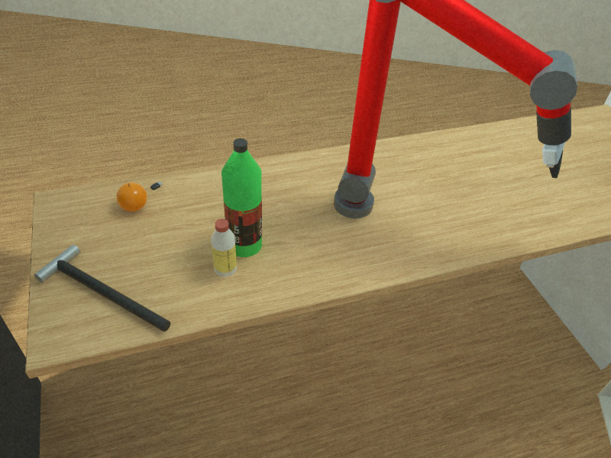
Q1. Compute the depth of the hammer located at column 98, row 287 in camera coordinates. Measure in m. Answer in JSON.
A1. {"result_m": 1.174}

Q2. Looking from the camera, how much further away is the spot at pixel column 417, row 377 than the spot at pixel column 132, row 184? Measure in m. Answer in JSON.
A2. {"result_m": 0.751}

Q3. How long would a straight line from the hammer located at column 98, row 287 to the spot at pixel column 465, row 27 be? Measure in m. Answer in JSON.
A3. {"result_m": 0.938}

Q4. Is it more than 1.9 m from the camera to the bottle located at column 243, row 199? Answer in JSON.
A4. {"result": false}

